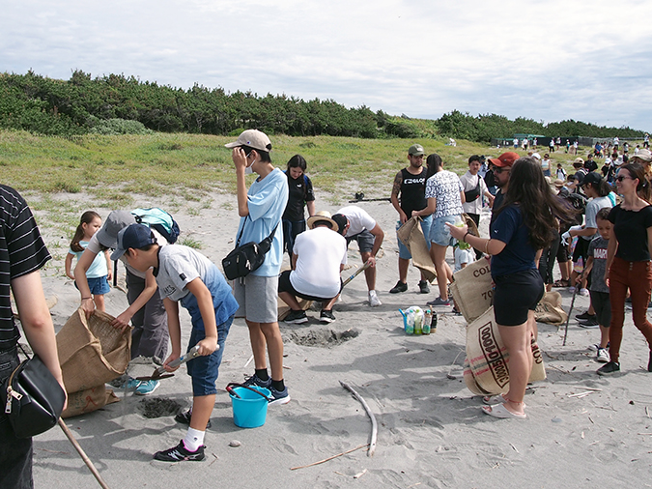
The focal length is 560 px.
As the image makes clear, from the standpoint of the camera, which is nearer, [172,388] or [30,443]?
[30,443]

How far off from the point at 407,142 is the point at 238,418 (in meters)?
45.7

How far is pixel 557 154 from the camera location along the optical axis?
40713 mm

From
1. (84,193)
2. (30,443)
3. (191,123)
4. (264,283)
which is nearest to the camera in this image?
(30,443)

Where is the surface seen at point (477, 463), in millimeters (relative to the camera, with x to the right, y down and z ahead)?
(983, 1417, 3604)

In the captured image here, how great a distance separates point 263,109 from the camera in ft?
153

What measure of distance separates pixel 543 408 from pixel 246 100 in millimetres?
45859

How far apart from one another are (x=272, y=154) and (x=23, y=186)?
53.3 feet

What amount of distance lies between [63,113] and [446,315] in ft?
117

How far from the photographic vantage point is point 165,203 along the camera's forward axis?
40.9 feet

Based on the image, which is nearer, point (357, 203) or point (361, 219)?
point (361, 219)

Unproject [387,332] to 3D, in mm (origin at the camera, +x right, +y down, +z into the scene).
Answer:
(684, 975, 6166)

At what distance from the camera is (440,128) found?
211ft

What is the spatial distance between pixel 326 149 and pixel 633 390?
3306cm

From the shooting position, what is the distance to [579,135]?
64.1m

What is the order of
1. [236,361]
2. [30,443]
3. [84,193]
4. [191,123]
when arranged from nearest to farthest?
[30,443]
[236,361]
[84,193]
[191,123]

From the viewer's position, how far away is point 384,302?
732cm

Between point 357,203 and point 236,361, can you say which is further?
point 357,203

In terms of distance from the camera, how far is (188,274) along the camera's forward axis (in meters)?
3.36

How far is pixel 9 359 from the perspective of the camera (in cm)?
204

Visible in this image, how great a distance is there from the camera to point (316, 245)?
596 centimetres

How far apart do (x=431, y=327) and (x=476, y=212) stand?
3.23 metres

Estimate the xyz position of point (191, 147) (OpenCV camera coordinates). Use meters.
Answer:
(-7.15, -5.18, 30.14)
